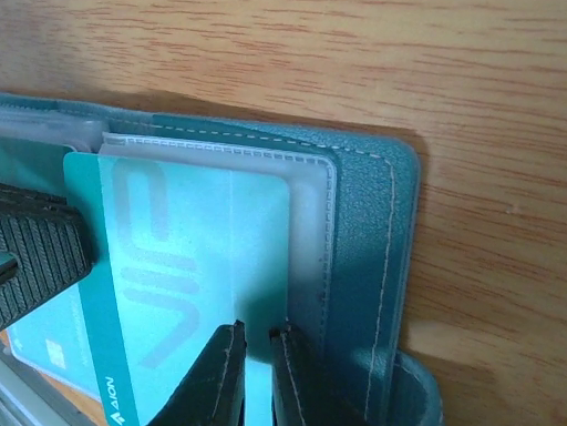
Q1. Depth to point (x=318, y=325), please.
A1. Roughly 8.9 centimetres

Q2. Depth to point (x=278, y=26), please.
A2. Roughly 7.9 centimetres

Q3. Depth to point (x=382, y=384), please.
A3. Roughly 8.7 centimetres

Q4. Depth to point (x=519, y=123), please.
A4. Roughly 6.4 centimetres

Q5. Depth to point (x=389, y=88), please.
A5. Roughly 7.2 centimetres

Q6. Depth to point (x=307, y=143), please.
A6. Roughly 8.1 centimetres

